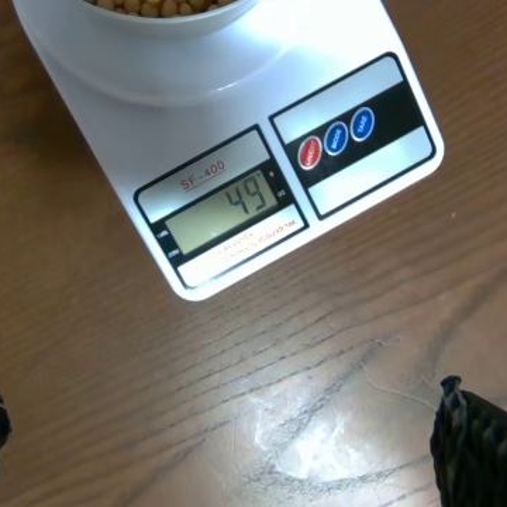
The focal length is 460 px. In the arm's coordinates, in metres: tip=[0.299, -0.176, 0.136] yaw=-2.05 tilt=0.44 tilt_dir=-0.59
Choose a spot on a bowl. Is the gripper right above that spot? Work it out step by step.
Bowl: pixel (175, 24)
Spot straight below the gripper: (208, 312)
Gap right in the picture ≈ -0.014 m
Gap up in the picture ≈ 0.118 m
Picture right, in the arm's axes = (cos(yaw), sin(yaw)) = (cos(-2.05), sin(-2.05)) = (-0.461, -0.887)
Picture up, in the arm's axes = (-sin(yaw), cos(yaw)) = (0.887, -0.461)
Move = gap right · picture right + gap up · picture up = -0.014 · (-0.461, -0.887) + 0.118 · (0.887, -0.461) = (0.111, -0.042) m
Target = tip + move = (0.299, -0.176) + (0.111, -0.042) = (0.410, -0.218) m
Distance to move = √(0.111² + (-0.042)²) = 0.119 m
Lined up (within 0.02 m)? 0.119 ≥ 0.02, so no
